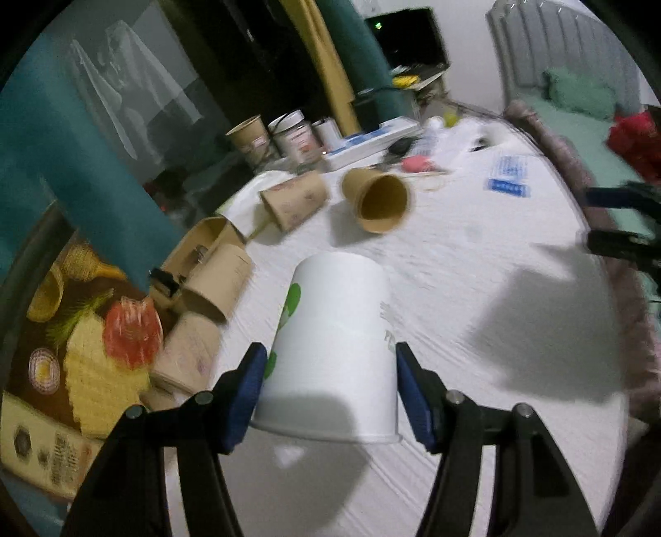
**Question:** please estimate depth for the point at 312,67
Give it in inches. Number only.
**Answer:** 24.9

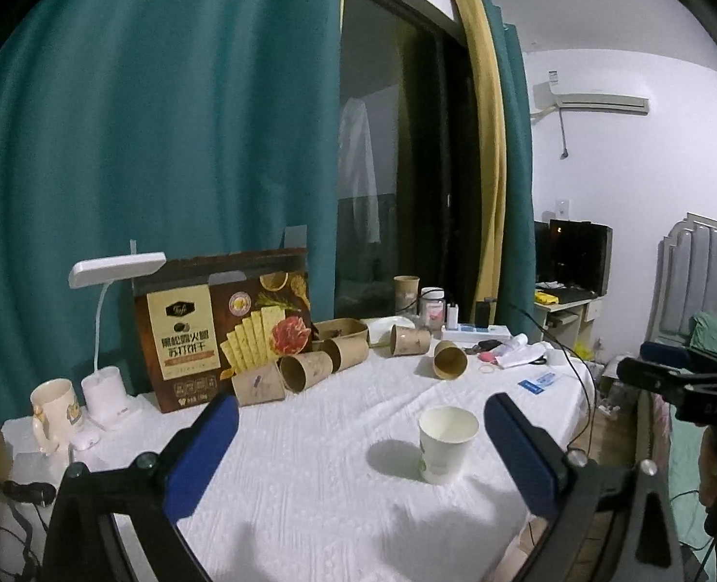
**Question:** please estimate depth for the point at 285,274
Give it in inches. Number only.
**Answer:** 21.5

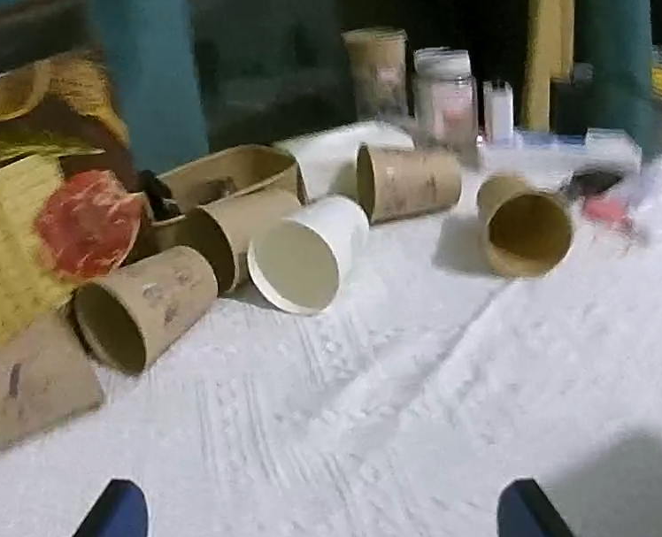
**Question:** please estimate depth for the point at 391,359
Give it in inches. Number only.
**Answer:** 13.5

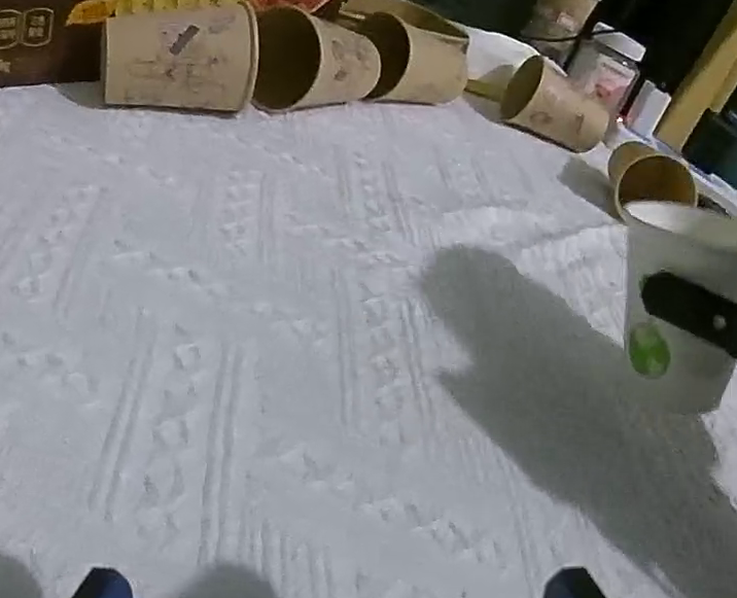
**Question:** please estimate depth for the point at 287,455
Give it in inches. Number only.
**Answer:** 7.9

